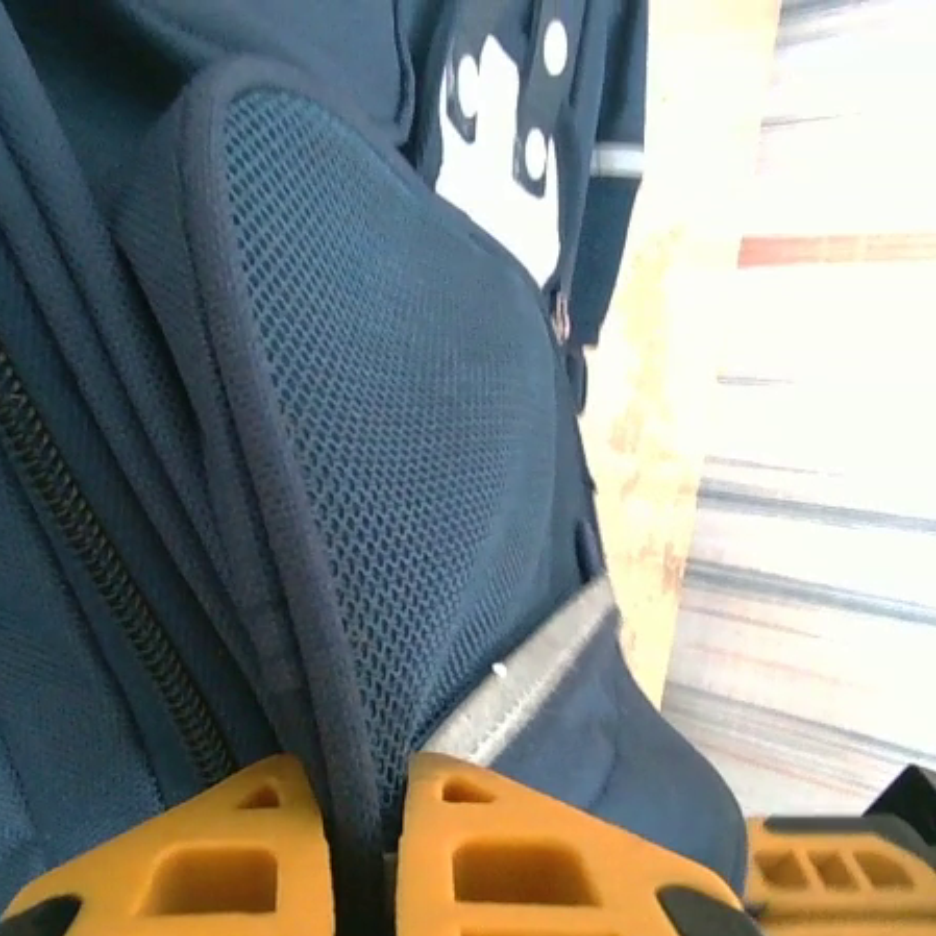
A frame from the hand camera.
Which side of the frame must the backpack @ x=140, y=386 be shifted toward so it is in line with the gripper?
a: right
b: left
a
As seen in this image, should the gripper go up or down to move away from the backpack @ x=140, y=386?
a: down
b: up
a
